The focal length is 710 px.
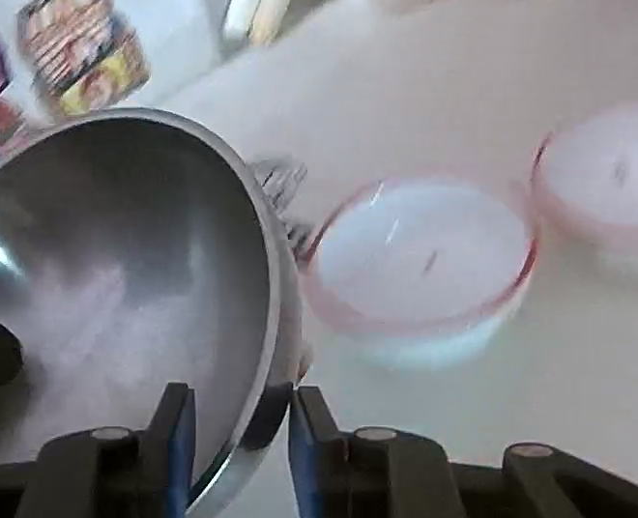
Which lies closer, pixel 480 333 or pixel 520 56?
pixel 480 333

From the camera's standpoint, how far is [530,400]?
0.809ft

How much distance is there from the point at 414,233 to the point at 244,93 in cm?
22.3

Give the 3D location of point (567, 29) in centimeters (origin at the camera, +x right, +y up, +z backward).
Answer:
(16.3, 14.4, -42.5)

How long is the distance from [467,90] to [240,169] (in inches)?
11.08

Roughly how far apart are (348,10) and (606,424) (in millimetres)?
396

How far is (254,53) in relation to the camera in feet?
1.697

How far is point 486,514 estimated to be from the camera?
0.089 m

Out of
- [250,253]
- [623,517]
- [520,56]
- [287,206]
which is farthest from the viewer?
[520,56]

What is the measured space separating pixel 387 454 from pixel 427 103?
0.338 meters

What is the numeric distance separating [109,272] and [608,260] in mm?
185

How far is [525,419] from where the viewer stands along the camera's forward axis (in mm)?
242

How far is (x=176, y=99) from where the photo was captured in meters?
0.498

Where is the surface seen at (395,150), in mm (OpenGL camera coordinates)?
(42, 58, -383)

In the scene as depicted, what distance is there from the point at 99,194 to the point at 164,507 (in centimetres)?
11.0

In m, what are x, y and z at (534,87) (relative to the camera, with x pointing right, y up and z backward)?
(0.124, 0.096, -0.389)

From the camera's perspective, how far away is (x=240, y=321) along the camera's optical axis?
16.4 centimetres

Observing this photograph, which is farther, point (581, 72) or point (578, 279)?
point (581, 72)

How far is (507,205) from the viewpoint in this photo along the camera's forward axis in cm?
27.9

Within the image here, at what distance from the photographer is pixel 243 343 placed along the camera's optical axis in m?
0.162

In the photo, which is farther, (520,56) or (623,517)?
(520,56)

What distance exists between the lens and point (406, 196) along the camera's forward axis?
29.9 centimetres

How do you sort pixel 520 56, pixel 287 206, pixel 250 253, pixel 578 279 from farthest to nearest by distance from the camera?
pixel 520 56 > pixel 287 206 > pixel 578 279 > pixel 250 253
